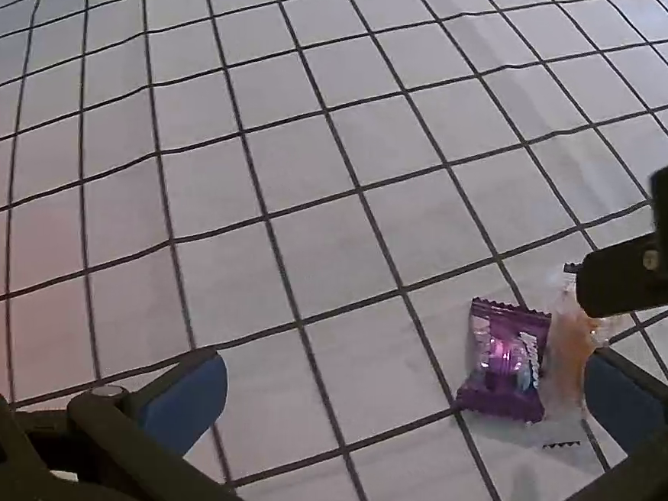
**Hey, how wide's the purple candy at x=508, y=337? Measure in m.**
0.023 m

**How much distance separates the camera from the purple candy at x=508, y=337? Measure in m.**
0.180 m

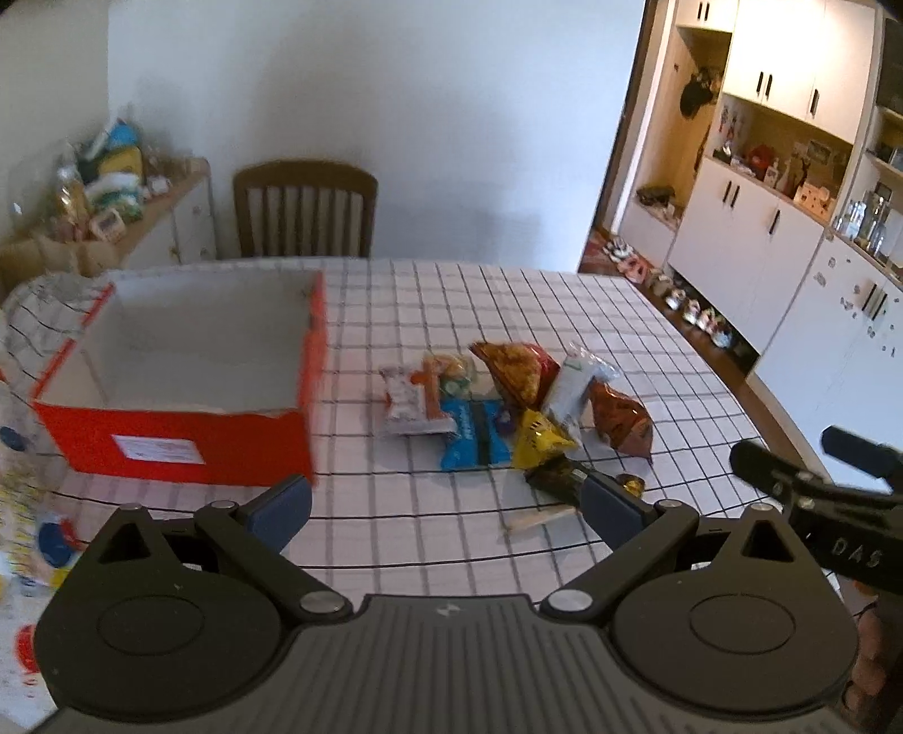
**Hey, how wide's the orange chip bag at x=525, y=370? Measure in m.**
0.055 m

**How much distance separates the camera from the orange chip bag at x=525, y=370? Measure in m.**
0.419 m

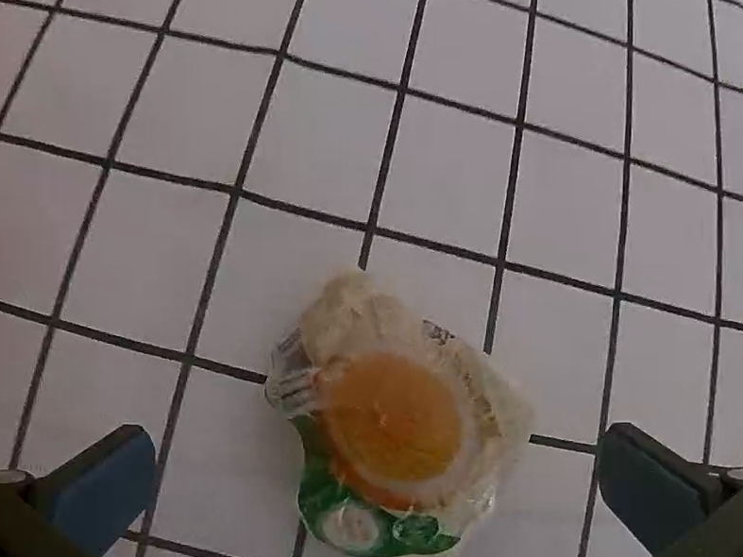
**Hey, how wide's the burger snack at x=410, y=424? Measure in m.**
0.060 m

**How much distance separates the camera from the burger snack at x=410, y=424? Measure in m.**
0.142 m

